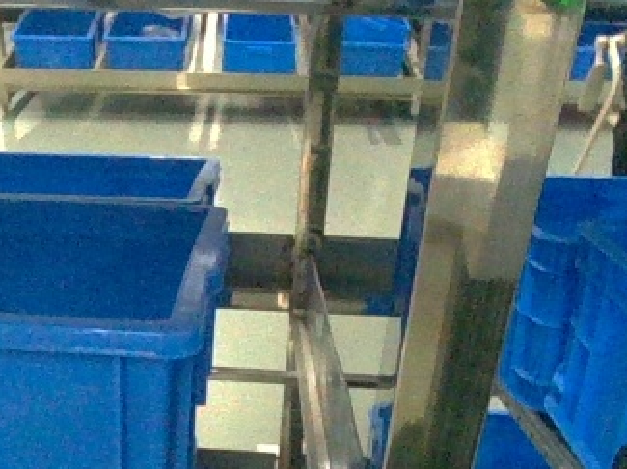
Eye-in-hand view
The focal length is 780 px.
I need to know: is the spot at pixel (81, 180) nearer the camera than the spot at pixel (490, 313) is?
No
Find the distance between the spot at pixel (597, 300) and the camera. Answer in cm.
Approx. 61.4cm
closer to camera: the spot at pixel (137, 178) or the spot at pixel (89, 456)?
The spot at pixel (89, 456)
What depth would a depth sensor at the camera report for the spot at pixel (618, 439) (cm)?
Approx. 56.1cm
If you stretched a string from the spot at pixel (81, 180) straight to the spot at pixel (137, 178), how long would it be (cm)?
Approx. 7.5cm
What depth does the camera see the spot at pixel (330, 238) at (cm)?
Approx. 112.7cm
